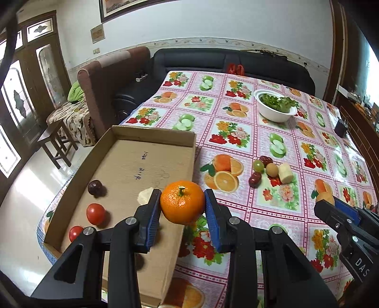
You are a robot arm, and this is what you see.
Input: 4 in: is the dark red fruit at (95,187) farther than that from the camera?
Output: Yes
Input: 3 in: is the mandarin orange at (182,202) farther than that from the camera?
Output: Yes
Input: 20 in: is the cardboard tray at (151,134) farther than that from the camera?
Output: No
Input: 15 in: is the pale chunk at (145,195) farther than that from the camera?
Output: No
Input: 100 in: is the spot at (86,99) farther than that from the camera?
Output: No
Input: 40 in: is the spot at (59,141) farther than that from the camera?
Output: Yes
